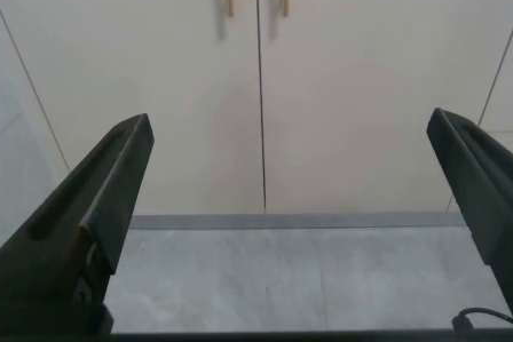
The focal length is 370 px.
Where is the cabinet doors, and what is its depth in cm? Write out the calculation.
Position in the image: (358, 79)
Endpoints: (263, 71), (495, 71)
Size in pixels = 495 - 263 = 232 px
Actual size: about 39.8 cm
Distance from the camera = focal length * actual size / size in pixels = 370 * 39.8 / 232 = 63.5 cm
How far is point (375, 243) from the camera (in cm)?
92.1
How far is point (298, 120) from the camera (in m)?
0.699
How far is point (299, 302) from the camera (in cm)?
82.1
